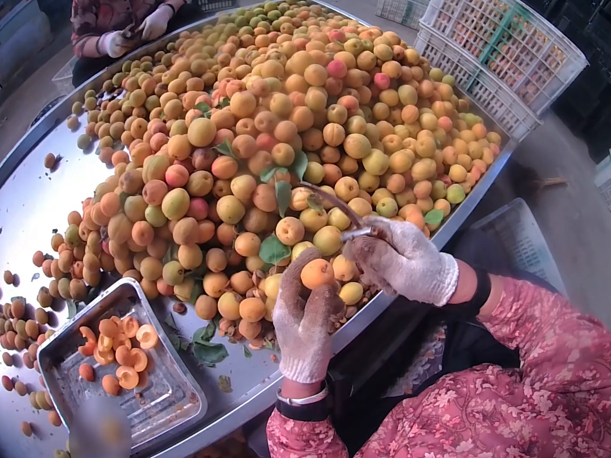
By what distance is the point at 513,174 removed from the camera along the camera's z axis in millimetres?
1082

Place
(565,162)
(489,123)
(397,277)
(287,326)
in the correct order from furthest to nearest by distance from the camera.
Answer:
(565,162) → (489,123) → (287,326) → (397,277)

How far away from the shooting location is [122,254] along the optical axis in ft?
1.213

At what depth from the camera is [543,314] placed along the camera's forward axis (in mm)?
205

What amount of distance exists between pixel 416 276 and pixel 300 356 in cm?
14.1

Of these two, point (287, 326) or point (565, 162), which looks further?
point (565, 162)

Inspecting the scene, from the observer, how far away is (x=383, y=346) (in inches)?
23.30

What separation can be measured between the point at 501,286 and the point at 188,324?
45.4 cm

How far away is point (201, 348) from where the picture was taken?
1.233 feet

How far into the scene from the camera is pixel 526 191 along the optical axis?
1.031m

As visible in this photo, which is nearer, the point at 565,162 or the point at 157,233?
the point at 157,233

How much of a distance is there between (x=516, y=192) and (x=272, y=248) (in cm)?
129.8

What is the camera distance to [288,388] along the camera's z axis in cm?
26.6

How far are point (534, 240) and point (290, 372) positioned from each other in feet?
3.093

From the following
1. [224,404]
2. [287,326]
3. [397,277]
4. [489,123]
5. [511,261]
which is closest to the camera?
[397,277]

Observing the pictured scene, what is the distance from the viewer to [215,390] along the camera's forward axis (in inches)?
14.12

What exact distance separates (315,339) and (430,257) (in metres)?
0.137

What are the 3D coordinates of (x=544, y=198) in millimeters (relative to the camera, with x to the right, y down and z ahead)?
(1379, -164, 1059)

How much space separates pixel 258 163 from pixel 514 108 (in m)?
0.761

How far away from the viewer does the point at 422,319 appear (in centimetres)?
53.6

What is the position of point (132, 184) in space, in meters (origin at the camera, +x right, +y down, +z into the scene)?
(-0.278, -0.068, 0.355)

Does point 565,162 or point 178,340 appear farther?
point 565,162

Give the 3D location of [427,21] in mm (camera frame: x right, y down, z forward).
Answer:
(382, -672, 590)
